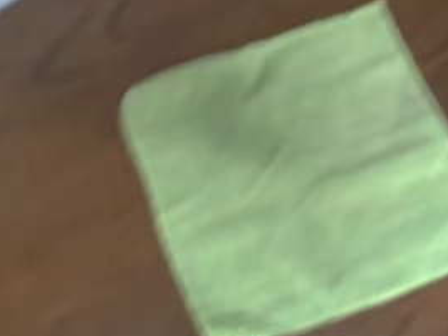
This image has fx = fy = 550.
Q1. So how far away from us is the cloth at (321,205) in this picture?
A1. Approximately 53.5 cm.

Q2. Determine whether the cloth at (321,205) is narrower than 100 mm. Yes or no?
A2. No.

